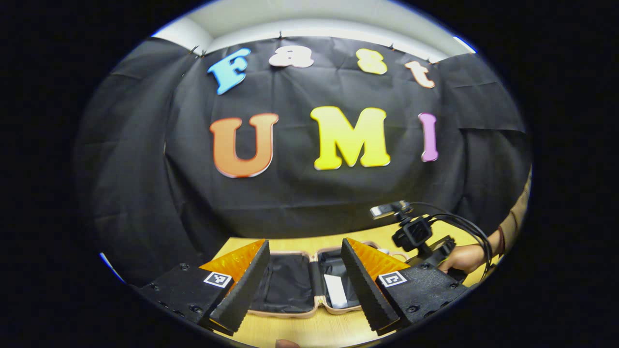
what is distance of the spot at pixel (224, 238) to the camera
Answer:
23.4 inches.
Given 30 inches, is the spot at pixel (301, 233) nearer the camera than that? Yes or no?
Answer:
Yes.
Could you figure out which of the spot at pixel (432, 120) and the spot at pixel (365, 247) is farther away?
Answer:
The spot at pixel (432, 120).
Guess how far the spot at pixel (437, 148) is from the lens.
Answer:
24.4 inches.
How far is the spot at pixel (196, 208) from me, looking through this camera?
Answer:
21.8 inches.
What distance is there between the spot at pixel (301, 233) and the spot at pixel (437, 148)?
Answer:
34.9 inches.
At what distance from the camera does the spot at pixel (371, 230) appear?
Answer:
25.2 inches.
